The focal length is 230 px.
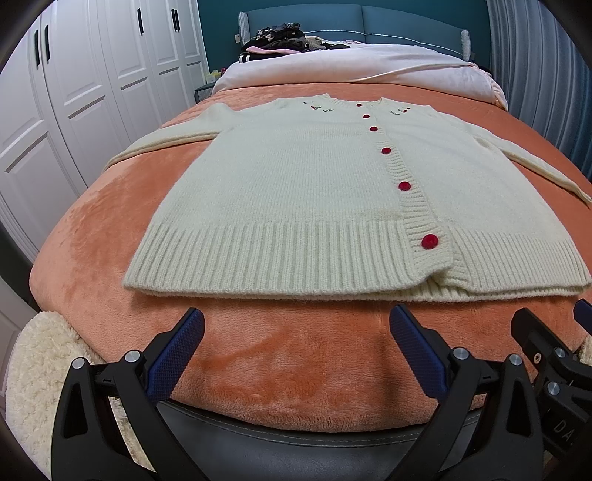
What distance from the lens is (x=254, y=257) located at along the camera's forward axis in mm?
167

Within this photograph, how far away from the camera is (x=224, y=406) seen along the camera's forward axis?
105 millimetres

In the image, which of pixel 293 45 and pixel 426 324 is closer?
pixel 426 324

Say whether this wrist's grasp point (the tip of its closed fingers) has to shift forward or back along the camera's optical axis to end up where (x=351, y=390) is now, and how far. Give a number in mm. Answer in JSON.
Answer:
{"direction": "back", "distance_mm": 25}

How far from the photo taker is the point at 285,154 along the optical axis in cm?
27.6

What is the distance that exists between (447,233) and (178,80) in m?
1.852

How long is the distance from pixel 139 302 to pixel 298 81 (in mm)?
996

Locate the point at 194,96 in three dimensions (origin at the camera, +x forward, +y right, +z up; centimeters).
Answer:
(141.7, -80.2, 116.8)

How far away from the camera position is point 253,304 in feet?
0.499

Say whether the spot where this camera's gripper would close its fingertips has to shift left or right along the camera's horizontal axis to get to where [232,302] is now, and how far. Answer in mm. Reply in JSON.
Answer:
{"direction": "left", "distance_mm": 44}

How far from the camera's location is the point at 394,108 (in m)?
0.413

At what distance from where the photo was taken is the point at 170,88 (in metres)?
1.143

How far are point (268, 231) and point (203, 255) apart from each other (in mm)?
56

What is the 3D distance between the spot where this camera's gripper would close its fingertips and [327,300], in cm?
2.8

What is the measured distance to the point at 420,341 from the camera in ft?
0.257

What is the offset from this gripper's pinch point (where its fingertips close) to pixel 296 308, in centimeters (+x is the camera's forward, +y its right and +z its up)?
(1.7, 0.1, -0.8)

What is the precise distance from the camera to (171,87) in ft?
3.765

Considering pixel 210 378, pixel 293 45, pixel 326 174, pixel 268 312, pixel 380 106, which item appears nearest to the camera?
pixel 210 378

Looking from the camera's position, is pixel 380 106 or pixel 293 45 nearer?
pixel 380 106

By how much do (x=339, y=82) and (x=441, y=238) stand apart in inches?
37.51

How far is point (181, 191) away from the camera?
0.242m

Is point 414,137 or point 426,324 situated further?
point 414,137

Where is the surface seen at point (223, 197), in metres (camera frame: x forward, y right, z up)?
(0.223, -0.073, 0.046)

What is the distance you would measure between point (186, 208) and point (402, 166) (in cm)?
24.3

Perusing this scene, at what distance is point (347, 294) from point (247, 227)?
98 millimetres

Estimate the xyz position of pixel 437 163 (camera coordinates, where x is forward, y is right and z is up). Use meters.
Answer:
(0.238, 0.182, 0.101)

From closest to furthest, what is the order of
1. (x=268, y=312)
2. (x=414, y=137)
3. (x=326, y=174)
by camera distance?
(x=268, y=312), (x=326, y=174), (x=414, y=137)
